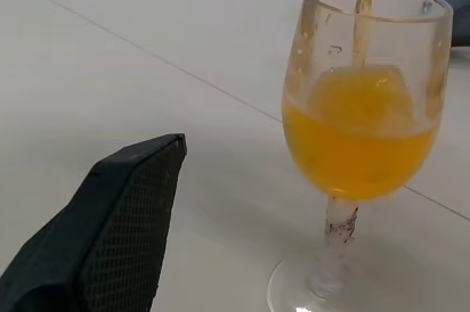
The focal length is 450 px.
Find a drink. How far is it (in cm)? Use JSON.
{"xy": [358, 141], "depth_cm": 17.5}
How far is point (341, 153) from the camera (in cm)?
17.9
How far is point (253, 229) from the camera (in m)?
0.29
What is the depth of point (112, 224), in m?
0.06
